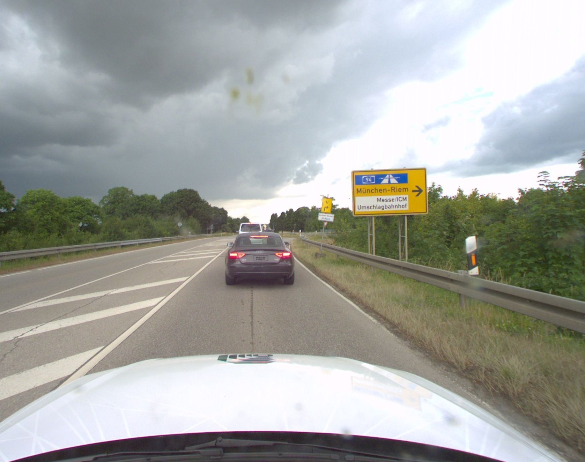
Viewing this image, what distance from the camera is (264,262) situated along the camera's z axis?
804cm

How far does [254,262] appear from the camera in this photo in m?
8.10

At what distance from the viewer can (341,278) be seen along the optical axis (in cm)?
908

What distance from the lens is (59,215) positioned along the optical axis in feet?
162

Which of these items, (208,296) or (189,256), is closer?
(208,296)

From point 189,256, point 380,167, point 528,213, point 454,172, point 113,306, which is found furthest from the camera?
point 189,256

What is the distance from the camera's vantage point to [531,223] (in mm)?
6926

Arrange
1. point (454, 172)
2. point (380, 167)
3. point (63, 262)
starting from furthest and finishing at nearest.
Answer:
point (63, 262)
point (380, 167)
point (454, 172)

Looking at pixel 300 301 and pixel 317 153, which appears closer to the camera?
pixel 300 301

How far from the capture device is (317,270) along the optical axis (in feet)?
37.9

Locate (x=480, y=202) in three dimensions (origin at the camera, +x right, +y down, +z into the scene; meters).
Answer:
(11.92, -1.87, 24.22)

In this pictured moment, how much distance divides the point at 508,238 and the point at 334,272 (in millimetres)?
4266

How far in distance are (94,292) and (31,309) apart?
1674 mm

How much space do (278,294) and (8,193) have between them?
4749 centimetres

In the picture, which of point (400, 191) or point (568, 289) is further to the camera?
point (400, 191)

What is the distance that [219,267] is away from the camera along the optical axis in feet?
42.5

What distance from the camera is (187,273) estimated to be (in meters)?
11.1

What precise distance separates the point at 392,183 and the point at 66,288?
10188mm

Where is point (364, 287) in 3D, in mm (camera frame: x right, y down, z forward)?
(1500, 1213, 7715)

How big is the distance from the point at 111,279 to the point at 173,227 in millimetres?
40375

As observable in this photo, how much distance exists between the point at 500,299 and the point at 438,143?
25.9 ft

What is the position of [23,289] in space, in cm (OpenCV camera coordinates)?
(-699, 150, 784)

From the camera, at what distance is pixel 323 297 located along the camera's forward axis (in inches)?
293
